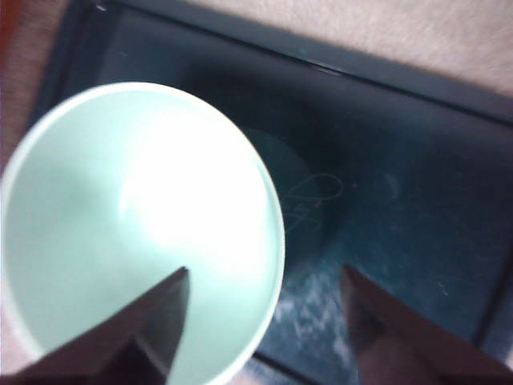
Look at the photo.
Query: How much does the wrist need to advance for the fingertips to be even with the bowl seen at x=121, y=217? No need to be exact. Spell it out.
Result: seven centimetres
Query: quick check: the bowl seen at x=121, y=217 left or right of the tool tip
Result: left
